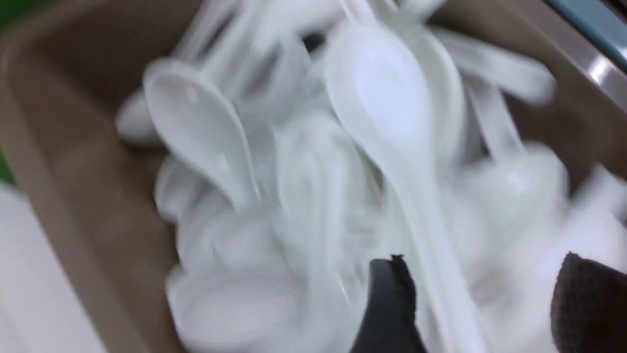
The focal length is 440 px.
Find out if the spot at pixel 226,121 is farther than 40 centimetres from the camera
nope

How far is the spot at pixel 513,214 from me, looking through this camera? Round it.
The spot at pixel 513,214 is at a depth of 19 centimetres.

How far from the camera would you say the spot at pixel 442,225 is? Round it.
From the viewpoint of this photo, the spot at pixel 442,225 is 18 centimetres away.

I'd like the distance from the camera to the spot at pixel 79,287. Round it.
The depth of the spot at pixel 79,287 is 16 centimetres.

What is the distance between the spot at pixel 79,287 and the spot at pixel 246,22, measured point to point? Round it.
The Euclidean distance from the spot at pixel 79,287 to the spot at pixel 246,22 measures 16 centimetres.

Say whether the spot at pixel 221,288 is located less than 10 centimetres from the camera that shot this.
nope

